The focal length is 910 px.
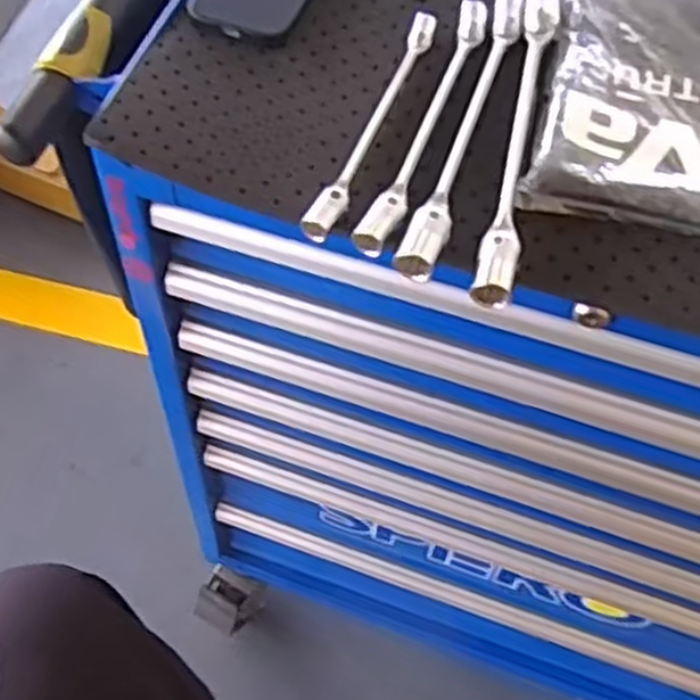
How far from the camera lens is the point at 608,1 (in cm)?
64.7

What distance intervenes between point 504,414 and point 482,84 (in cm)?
31.7

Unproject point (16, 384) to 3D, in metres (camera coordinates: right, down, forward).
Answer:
(-0.588, 0.060, 1.558)

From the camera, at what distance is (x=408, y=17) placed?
661 millimetres

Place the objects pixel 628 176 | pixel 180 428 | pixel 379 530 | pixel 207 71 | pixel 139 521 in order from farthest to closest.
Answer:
pixel 139 521, pixel 379 530, pixel 180 428, pixel 207 71, pixel 628 176

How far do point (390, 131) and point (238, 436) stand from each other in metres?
0.426

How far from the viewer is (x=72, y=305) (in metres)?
1.587

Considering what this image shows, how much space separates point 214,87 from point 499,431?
1.334 feet

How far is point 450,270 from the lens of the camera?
0.534 meters

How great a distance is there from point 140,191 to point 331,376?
27.8cm

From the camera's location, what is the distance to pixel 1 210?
192.7cm

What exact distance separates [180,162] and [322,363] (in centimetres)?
28.8

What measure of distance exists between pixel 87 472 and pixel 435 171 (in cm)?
107.8

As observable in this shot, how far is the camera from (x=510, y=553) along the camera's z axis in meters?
0.975

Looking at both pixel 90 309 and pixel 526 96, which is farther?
pixel 90 309

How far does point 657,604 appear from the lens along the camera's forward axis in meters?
0.917

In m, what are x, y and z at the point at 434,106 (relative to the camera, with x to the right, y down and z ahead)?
(0.053, -0.156, 0.603)

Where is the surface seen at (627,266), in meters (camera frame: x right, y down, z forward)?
(0.160, -0.048, 0.550)

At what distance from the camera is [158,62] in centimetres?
62.4

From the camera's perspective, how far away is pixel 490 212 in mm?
564

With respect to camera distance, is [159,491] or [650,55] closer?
[650,55]

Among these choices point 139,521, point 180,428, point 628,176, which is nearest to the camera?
point 628,176
